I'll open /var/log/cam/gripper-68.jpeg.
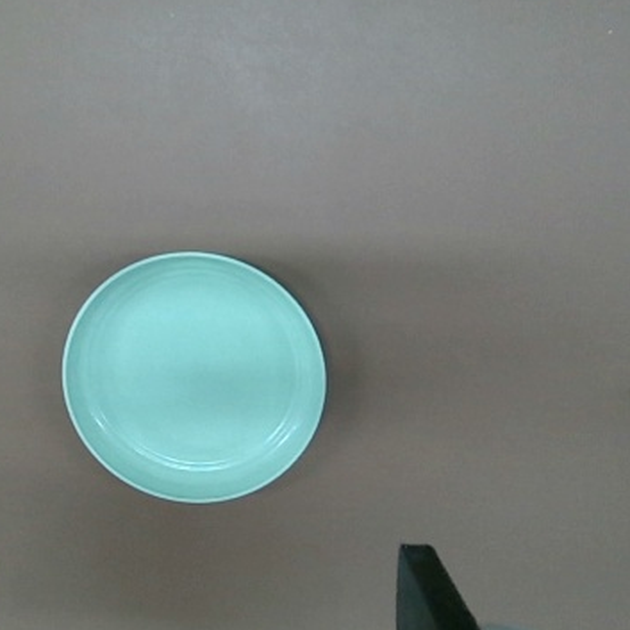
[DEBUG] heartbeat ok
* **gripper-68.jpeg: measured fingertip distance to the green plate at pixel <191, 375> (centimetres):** 37.5
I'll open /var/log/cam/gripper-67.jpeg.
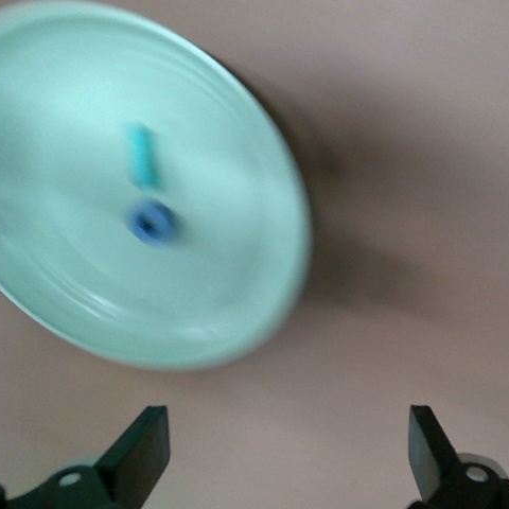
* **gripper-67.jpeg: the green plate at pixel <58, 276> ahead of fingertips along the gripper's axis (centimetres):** 9.4
